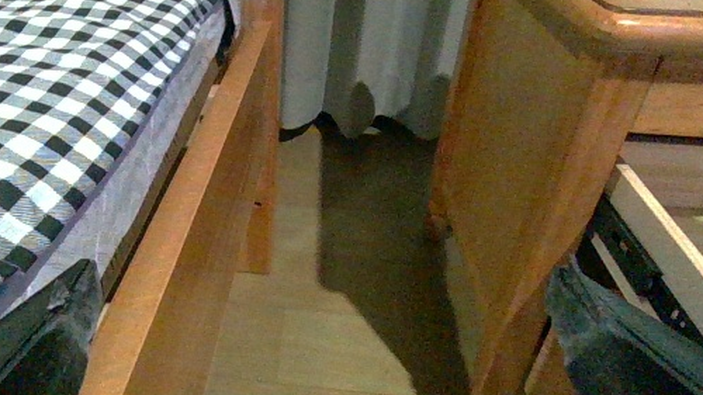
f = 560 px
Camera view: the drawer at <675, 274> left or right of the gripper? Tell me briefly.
The drawer at <675, 274>? right.

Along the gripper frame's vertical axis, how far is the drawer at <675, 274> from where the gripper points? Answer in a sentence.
The gripper should go 16.0 centimetres down.

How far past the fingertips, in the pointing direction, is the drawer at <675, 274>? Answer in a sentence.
I'd say 18.7 centimetres.

